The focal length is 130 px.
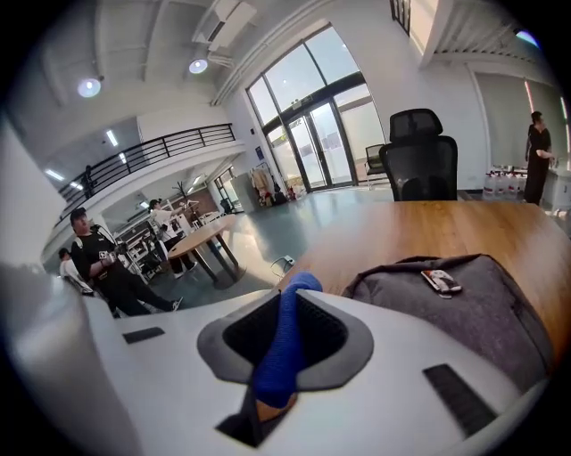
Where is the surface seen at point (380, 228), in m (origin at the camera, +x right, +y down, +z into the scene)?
(0.327, 0.017, 0.411)

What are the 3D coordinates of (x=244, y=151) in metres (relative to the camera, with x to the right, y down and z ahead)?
(-1.655, -2.886, 4.928)

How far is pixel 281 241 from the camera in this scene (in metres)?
2.287

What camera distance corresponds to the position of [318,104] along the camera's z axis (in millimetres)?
2845

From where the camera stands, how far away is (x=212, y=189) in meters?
6.335

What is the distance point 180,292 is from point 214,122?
5687mm

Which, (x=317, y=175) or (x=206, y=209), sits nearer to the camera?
(x=317, y=175)

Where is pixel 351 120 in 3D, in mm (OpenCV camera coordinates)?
(1618, -2567, 2684)

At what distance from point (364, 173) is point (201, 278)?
14.413 feet

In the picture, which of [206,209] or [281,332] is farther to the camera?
[206,209]

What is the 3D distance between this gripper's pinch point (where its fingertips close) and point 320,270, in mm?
283

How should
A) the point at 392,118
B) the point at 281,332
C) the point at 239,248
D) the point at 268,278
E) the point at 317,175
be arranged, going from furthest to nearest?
1. the point at 317,175
2. the point at 239,248
3. the point at 268,278
4. the point at 392,118
5. the point at 281,332

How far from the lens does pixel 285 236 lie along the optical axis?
2.427 m

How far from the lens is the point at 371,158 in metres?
2.707

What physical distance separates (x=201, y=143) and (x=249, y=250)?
4.370 meters

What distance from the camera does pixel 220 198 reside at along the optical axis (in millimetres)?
6406

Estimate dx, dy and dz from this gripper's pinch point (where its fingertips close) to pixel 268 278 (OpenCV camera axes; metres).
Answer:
(-0.200, 0.613, 1.449)

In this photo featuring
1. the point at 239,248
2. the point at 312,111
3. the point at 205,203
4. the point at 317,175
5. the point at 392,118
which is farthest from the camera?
the point at 205,203

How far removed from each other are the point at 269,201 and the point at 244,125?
307.9 cm

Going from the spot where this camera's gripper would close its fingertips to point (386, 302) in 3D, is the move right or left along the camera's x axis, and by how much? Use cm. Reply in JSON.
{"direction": "right", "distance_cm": 13.0}

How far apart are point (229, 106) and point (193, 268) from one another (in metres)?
5.857

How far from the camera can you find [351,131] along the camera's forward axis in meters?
2.829

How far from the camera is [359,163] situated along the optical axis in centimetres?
312.0

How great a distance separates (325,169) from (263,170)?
2303mm

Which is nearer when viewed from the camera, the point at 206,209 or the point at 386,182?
the point at 386,182

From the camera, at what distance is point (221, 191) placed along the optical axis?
6.313 metres

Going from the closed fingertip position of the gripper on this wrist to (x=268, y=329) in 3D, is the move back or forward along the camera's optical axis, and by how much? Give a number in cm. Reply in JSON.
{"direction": "back", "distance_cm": 3.2}
